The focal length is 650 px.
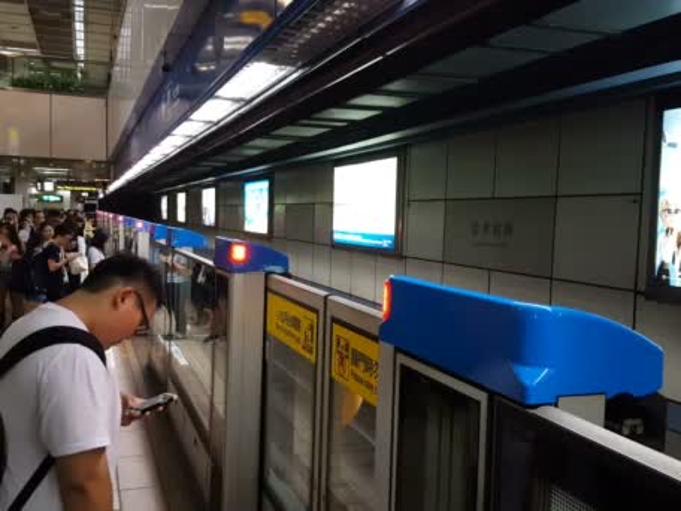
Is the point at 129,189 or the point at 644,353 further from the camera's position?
the point at 129,189

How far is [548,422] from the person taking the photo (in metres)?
1.02

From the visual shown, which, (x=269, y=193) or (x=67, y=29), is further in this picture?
(x=67, y=29)

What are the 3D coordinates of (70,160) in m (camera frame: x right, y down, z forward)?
(-8.42, -2.96, 20.09)

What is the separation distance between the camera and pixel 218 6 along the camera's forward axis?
6481mm

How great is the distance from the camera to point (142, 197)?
91.7 ft

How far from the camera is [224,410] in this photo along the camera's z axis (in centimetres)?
306

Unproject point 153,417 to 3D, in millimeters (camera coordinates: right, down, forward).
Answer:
(-1564, 1352, 5376)

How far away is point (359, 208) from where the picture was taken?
27.1 feet

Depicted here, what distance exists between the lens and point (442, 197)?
672 cm

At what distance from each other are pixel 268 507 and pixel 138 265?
1547 mm

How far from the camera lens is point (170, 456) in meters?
4.49

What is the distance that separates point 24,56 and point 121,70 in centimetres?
734

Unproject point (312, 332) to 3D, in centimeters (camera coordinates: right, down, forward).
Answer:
(-10, 28, 238)

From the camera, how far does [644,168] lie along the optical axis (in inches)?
171

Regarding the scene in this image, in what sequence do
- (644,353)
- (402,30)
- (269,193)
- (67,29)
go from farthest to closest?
(67,29) > (269,193) > (402,30) > (644,353)

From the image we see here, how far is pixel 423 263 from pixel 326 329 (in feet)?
16.0

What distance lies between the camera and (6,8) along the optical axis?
50.1 ft

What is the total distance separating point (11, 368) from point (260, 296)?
155 cm

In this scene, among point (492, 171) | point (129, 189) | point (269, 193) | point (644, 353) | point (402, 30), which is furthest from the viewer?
point (129, 189)

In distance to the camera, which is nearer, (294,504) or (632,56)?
(294,504)

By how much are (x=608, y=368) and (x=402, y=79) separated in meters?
3.38

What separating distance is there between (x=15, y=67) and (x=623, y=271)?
85.0 feet
